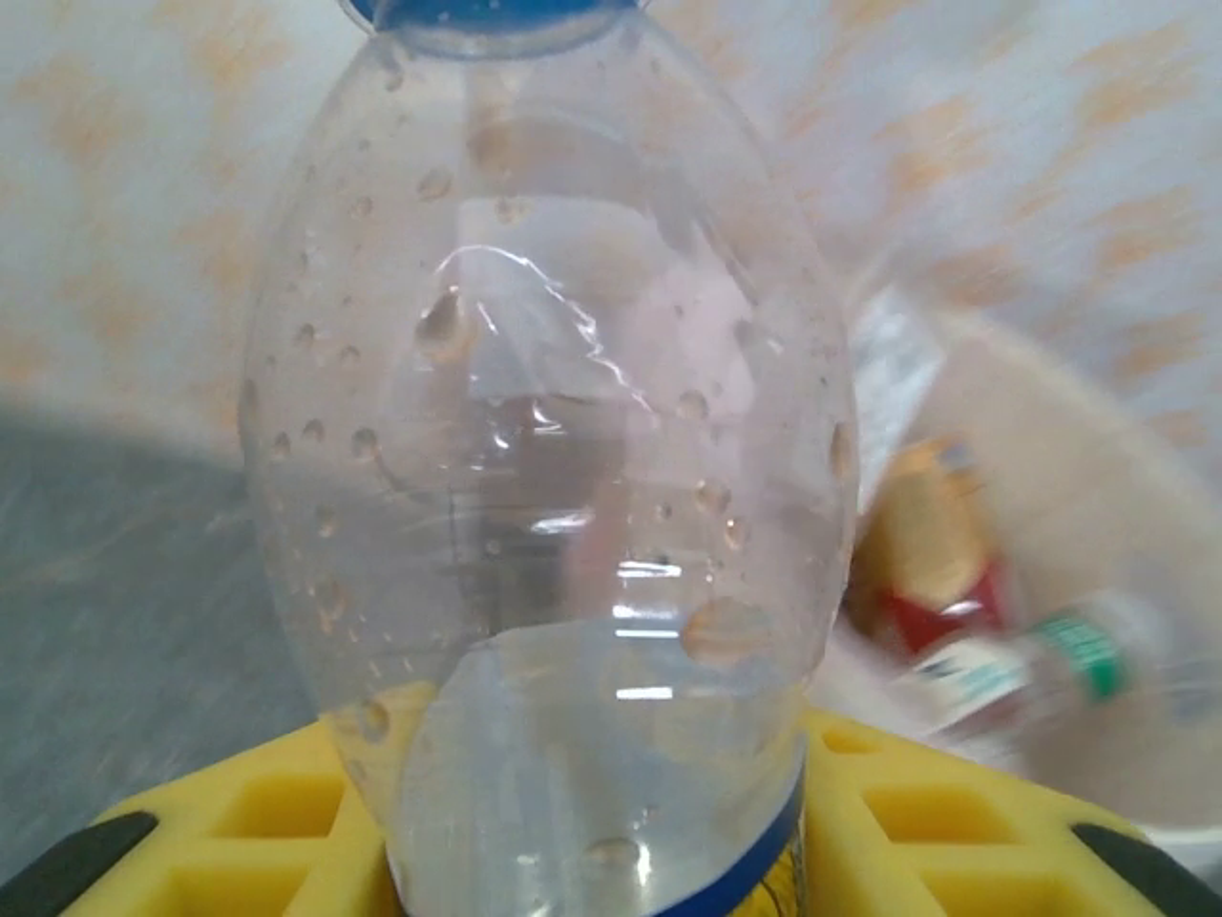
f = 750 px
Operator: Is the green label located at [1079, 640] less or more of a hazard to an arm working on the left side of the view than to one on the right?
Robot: less
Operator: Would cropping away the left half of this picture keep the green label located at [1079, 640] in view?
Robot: yes
